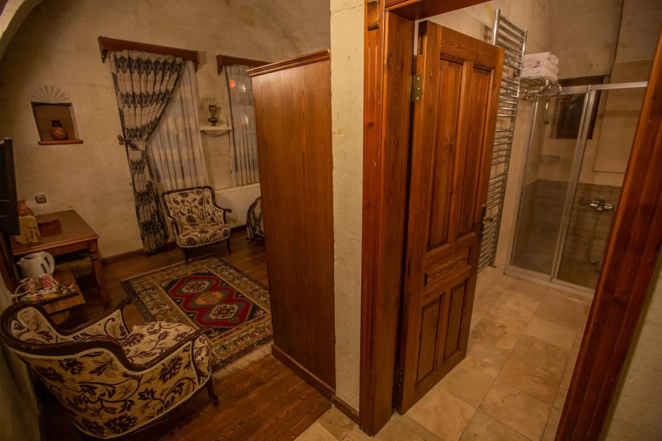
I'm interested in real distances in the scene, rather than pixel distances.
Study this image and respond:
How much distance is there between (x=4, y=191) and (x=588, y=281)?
5003 millimetres

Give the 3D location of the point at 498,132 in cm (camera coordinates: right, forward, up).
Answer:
(135, 248, 71)

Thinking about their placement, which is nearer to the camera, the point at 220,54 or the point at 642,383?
the point at 642,383

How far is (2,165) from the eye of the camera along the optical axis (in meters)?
1.51

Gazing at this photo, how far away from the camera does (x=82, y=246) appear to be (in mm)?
2811

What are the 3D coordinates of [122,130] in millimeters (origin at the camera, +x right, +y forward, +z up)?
(-2565, 3781, 1104)

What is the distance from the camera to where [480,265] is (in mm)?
2766

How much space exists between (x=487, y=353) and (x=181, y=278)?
3.18 metres

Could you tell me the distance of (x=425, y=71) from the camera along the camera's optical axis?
49.6 inches

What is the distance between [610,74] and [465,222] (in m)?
2.85

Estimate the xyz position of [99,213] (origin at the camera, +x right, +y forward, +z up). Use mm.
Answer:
(-2872, 3814, 89)

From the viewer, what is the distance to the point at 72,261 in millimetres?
3488

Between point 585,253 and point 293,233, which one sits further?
point 585,253

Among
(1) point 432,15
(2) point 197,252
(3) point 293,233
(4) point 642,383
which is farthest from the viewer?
(2) point 197,252

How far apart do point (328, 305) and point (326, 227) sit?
469mm

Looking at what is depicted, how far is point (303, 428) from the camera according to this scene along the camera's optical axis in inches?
68.6

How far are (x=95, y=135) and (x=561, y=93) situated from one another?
4999mm

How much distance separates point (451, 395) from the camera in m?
1.94

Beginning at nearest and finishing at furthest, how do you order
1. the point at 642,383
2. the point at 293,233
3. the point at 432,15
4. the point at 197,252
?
the point at 642,383
the point at 432,15
the point at 293,233
the point at 197,252

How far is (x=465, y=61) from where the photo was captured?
1.47 meters

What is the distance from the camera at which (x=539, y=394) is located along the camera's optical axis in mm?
1938

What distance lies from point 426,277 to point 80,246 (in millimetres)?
3024

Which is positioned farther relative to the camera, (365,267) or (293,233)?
(293,233)
